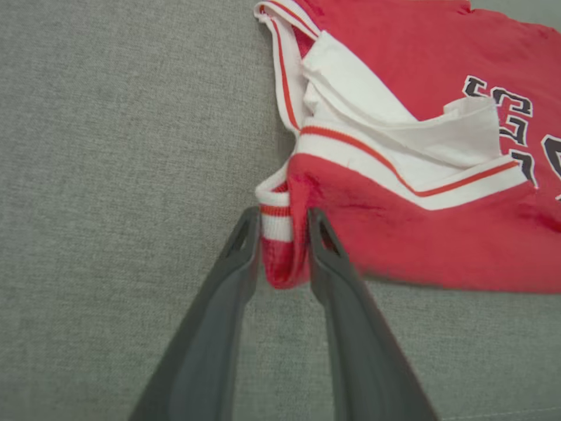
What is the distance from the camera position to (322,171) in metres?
0.124

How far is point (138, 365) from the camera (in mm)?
113

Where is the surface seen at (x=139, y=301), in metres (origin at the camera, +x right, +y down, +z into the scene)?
(-0.059, 0.038, 0.118)

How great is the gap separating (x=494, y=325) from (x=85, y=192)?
8.98 inches

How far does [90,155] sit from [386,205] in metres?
0.144

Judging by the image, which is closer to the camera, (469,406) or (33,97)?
(33,97)

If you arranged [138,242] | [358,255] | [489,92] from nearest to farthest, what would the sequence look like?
[138,242] → [358,255] → [489,92]

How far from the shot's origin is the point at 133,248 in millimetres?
121

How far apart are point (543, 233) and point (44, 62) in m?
0.306

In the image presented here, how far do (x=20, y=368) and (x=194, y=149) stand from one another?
11.3cm

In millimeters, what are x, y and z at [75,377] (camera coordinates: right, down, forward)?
(-79, 65, 106)

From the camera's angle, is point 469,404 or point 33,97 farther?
point 469,404

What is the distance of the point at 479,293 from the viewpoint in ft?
0.548

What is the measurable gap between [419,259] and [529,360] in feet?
0.325

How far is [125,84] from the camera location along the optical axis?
0.457 feet

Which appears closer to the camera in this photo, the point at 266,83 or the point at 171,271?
the point at 171,271

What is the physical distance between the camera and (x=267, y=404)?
0.413 feet

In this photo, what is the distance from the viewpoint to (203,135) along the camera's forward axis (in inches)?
5.61

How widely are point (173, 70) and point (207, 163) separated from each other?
5.7 cm

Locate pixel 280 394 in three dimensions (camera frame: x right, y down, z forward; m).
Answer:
(0.000, 0.083, 0.128)

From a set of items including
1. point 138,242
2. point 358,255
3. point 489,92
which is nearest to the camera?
point 138,242

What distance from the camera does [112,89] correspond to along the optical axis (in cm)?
13.7

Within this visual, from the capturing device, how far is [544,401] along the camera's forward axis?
167mm
